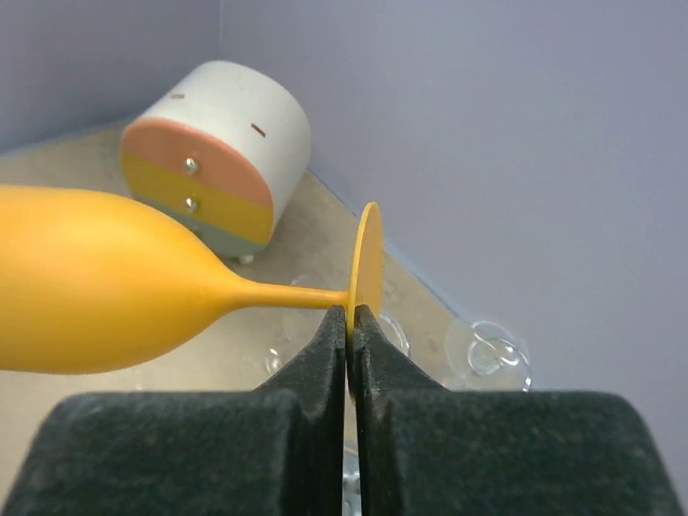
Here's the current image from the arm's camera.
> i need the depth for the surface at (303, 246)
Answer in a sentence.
The range from the camera to the surface at (303, 246) is 0.770m.
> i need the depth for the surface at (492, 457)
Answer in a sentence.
The range from the camera to the surface at (492, 457) is 0.031m.
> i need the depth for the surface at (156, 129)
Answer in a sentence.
The range from the camera to the surface at (156, 129) is 0.516m.
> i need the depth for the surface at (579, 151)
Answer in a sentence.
The range from the camera to the surface at (579, 151) is 0.508m.
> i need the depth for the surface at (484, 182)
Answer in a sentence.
The range from the camera to the surface at (484, 182) is 0.621m.
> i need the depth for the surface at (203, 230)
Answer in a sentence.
The range from the camera to the surface at (203, 230) is 0.636m.
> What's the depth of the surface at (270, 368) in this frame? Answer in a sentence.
The range from the camera to the surface at (270, 368) is 0.632m.
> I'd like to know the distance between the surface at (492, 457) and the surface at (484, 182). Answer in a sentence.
From the surface at (492, 457) to the surface at (484, 182) it is 0.633m.
